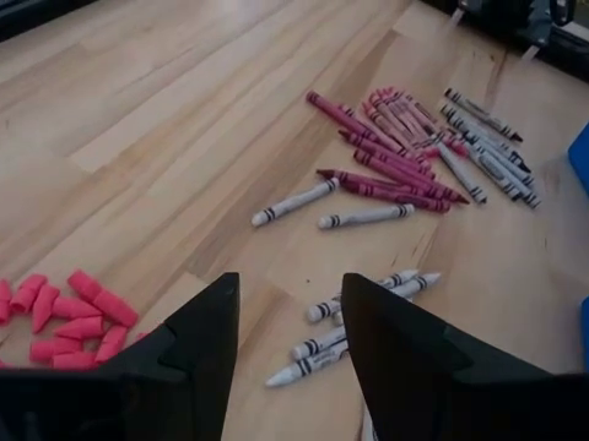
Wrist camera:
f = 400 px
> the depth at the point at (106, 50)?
~33.7 cm
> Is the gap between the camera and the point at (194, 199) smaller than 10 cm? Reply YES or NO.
NO
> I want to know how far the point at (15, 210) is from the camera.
~23.1 cm
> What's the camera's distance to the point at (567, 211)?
~38.7 cm
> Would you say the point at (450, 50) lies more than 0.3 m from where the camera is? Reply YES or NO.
YES
